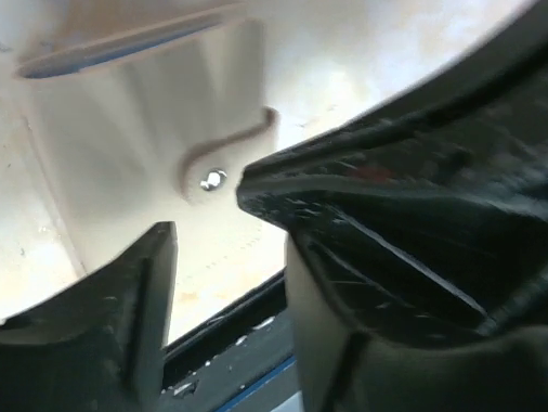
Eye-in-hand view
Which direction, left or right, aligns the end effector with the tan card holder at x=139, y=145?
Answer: left
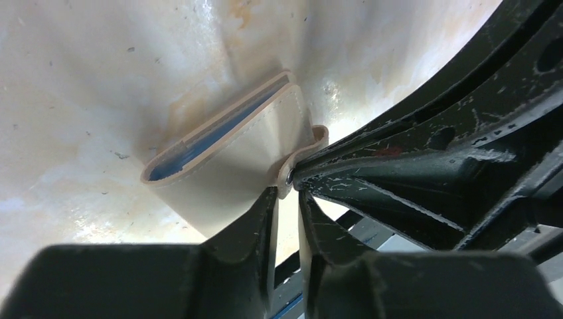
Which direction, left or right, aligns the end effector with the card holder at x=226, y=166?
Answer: left
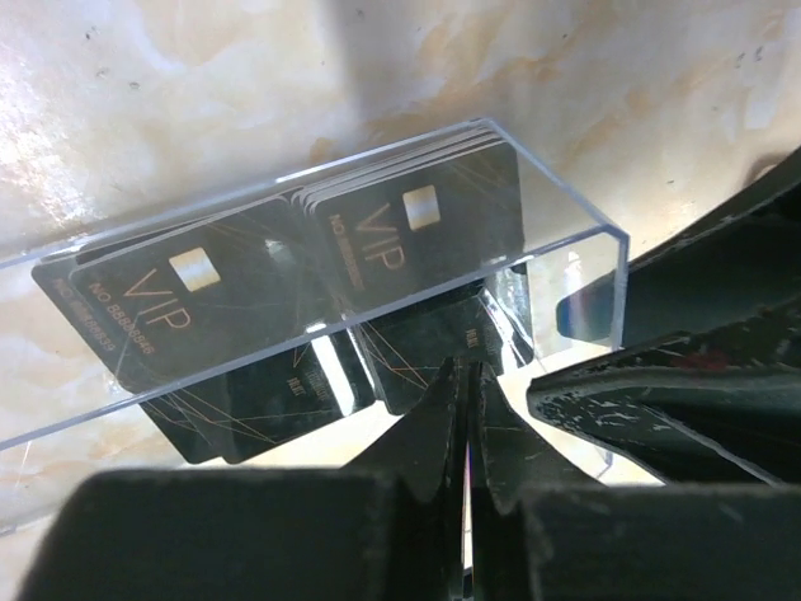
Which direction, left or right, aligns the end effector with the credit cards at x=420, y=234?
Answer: left
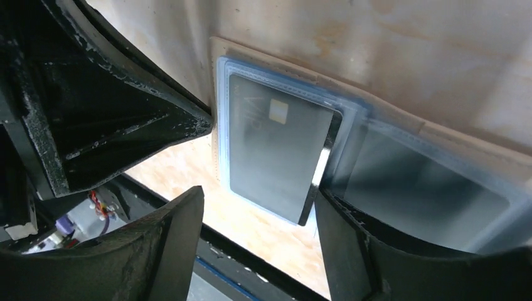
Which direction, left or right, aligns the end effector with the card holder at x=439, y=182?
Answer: right
